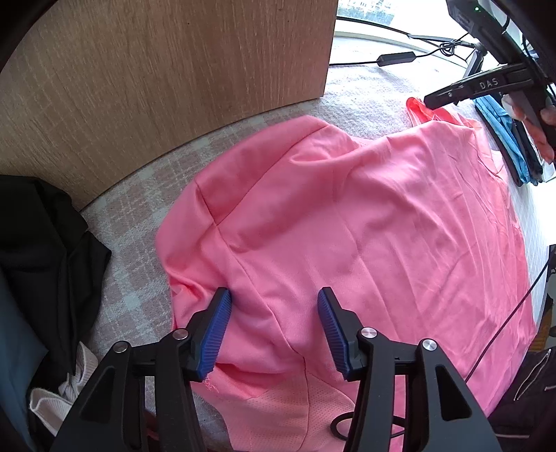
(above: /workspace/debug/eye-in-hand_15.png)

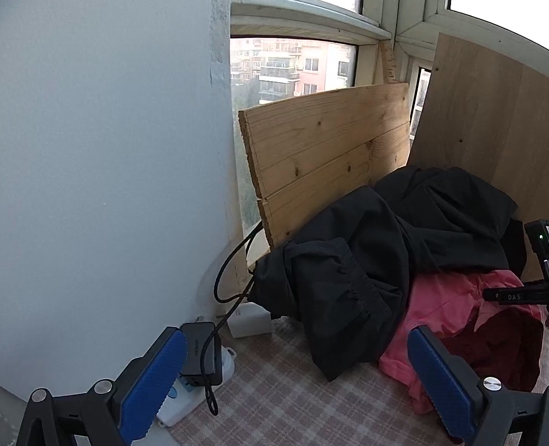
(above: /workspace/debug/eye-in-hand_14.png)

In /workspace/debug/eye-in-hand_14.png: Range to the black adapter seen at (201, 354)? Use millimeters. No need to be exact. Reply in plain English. Roughly 260 mm.
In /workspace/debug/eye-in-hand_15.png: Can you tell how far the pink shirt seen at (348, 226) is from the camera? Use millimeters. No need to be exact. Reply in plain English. I'd estimate 144 mm.
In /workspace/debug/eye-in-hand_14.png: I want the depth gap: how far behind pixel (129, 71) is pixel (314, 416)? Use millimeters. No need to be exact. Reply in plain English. Around 115 mm deeper.
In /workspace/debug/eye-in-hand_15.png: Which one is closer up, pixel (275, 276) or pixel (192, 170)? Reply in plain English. Pixel (275, 276), it seems.
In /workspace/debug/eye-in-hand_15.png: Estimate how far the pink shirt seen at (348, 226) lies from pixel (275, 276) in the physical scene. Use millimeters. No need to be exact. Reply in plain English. About 61 mm apart.
